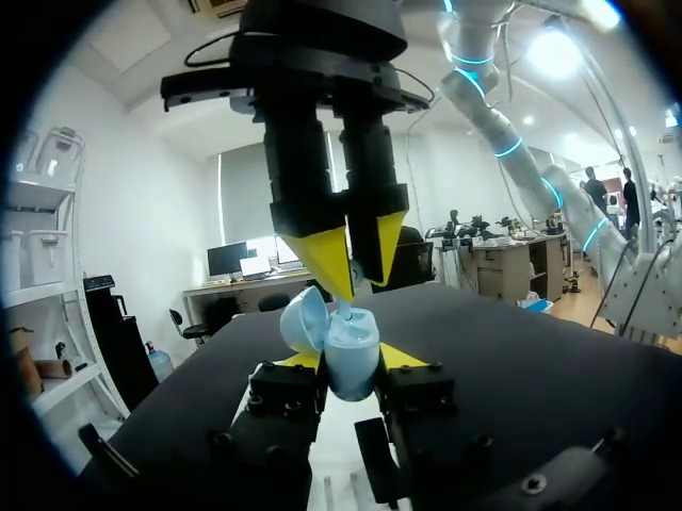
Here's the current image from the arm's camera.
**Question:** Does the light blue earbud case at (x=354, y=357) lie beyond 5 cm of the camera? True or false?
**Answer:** True

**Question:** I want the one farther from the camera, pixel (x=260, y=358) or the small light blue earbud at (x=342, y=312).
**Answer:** Pixel (x=260, y=358)

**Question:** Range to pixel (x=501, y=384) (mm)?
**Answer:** 168 mm

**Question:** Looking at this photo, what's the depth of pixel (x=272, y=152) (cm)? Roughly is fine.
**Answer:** 7 cm

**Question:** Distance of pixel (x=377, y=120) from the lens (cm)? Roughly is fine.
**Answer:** 9 cm

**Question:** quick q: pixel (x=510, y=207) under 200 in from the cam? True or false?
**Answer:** True

